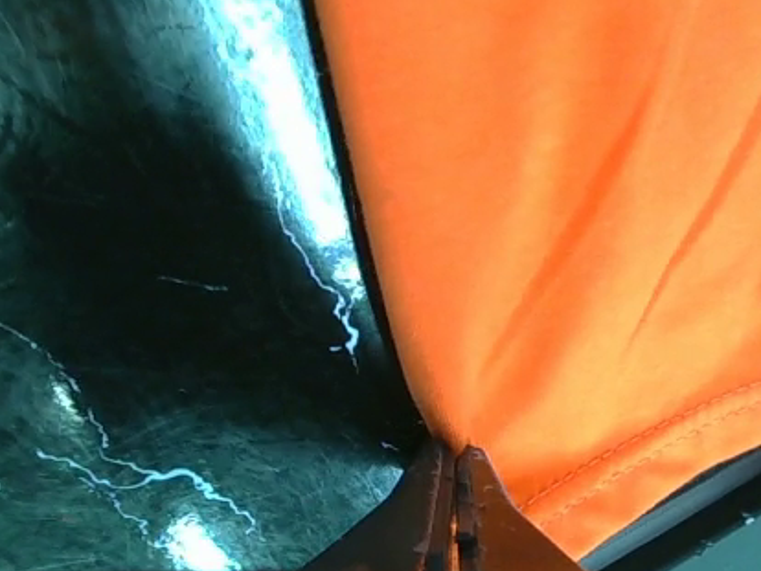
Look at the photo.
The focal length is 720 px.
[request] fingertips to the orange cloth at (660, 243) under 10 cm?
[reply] yes
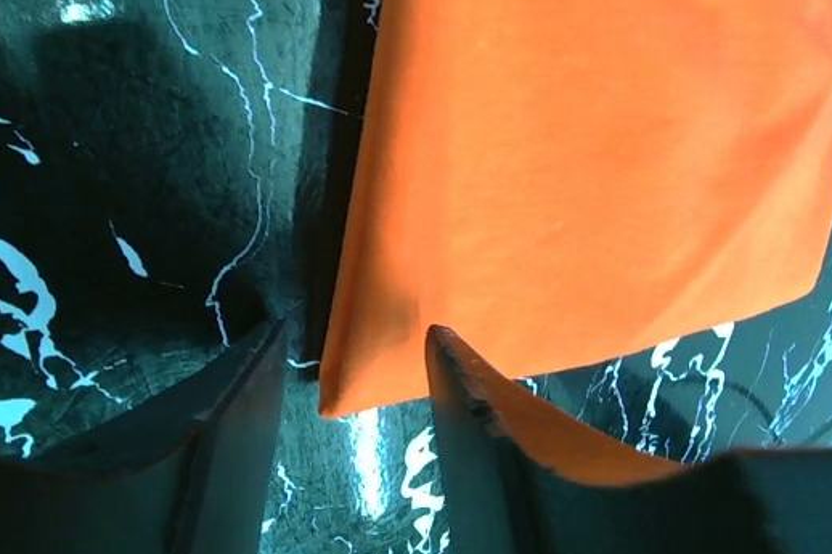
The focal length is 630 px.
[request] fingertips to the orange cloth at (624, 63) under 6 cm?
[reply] no
